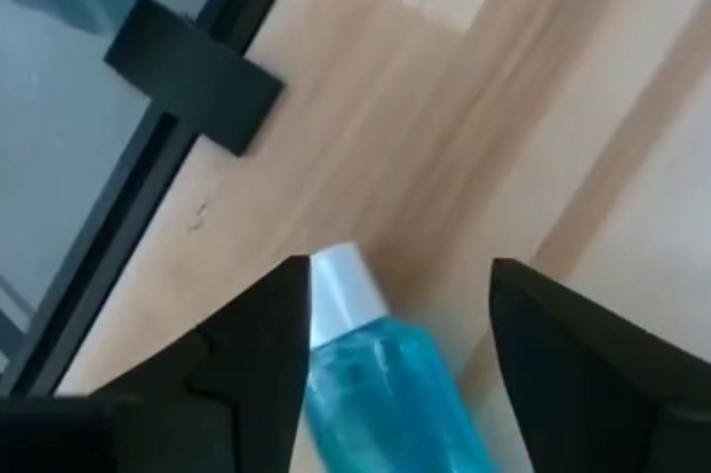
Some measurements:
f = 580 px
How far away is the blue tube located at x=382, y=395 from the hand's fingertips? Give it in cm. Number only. 3.1
